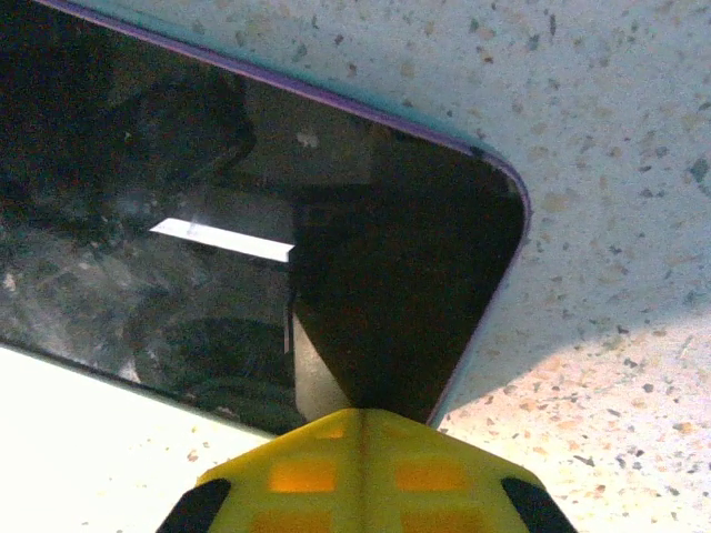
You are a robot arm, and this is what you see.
What's the distance between the point at (493,39) and the point at (317,237), in cm? Just the number.
4.9
What's the distance between the point at (372,44) and the point at (413,215), in cm? Just the number.
3.3
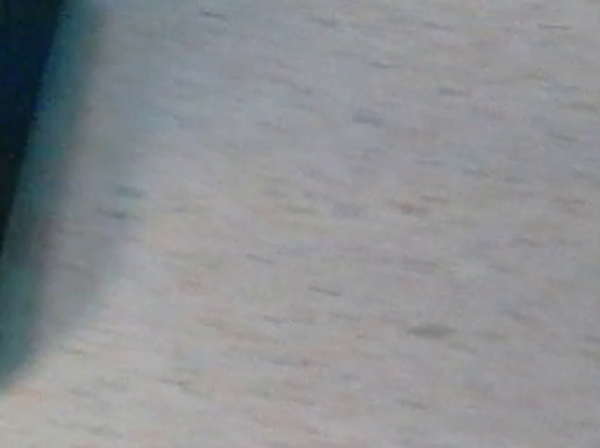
What's the distance between the point at (278,54) and the point at (517,82), in cm? Just the number.
8.0
What's the distance between the point at (260,267) and the point at (321,269), in cm? Just the number.
1.9
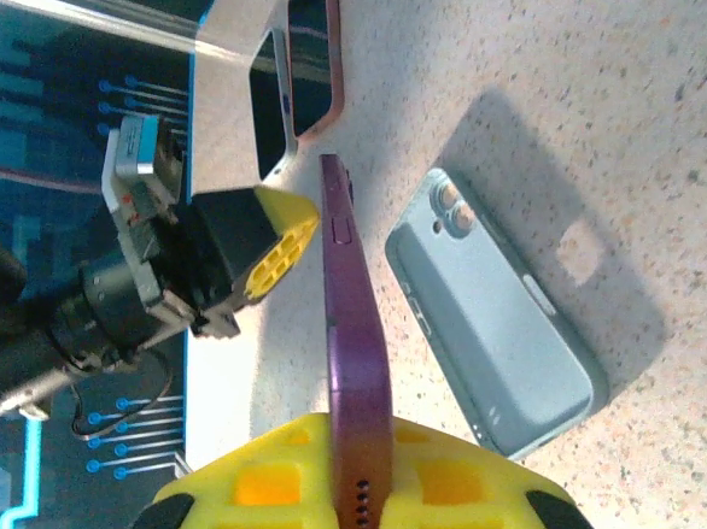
What's the distance between the point at (321,383) and the point at (561,163), in cm? Just the number.
25.5
What's the distance between the point at (484,417) and the point at (16,362), in cm? Just the number.
23.8
